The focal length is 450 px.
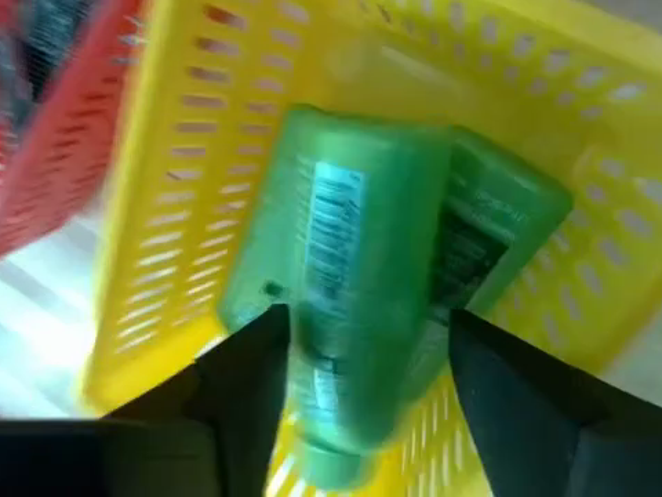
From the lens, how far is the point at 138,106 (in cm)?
10.4

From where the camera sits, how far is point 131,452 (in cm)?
3.5

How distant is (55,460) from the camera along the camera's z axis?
3.5cm

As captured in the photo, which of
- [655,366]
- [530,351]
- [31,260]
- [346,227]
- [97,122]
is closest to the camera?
[530,351]

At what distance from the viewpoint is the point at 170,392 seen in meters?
0.062

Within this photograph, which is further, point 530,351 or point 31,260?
point 31,260

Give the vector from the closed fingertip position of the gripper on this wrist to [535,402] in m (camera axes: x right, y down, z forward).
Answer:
(0.016, 0.001, -0.048)

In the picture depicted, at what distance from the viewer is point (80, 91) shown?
15.9 cm

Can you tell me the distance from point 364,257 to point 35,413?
366 mm

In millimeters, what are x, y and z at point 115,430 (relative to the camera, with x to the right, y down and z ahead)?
(-17, 14, 35)

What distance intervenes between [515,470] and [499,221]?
0.060m

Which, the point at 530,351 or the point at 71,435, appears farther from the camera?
the point at 530,351

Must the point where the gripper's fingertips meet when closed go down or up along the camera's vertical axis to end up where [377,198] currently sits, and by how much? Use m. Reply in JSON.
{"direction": "up", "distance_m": 0.031}

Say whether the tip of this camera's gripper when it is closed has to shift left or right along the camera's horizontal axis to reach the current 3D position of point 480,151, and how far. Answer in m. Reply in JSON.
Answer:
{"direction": "right", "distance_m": 0.023}

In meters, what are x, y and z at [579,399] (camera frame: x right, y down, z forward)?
(0.034, 0.021, 0.060)

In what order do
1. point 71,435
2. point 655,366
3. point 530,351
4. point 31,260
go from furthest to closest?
point 31,260, point 655,366, point 530,351, point 71,435

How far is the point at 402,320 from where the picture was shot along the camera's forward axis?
0.101 metres

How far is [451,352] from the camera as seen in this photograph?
94mm

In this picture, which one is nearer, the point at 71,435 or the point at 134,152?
the point at 71,435

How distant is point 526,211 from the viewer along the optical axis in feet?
0.352

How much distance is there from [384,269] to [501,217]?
3.5 cm

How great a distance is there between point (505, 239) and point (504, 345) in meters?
0.039

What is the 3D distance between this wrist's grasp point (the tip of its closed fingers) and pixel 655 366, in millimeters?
98

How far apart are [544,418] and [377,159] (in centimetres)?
5.6

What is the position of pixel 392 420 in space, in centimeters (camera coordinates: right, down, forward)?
(1.5, 4.1, 10.7)

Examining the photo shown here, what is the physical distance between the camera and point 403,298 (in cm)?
10.0

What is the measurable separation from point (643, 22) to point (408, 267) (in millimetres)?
99
